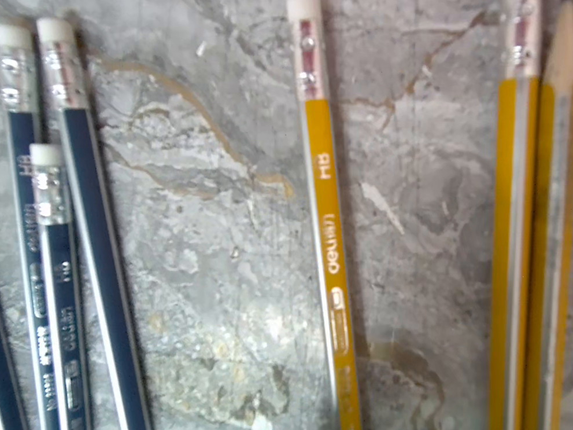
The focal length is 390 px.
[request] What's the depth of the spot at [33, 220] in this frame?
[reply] 12.3 cm
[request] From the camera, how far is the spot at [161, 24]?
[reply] 10.4 cm
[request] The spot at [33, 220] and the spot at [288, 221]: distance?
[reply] 7.3 cm
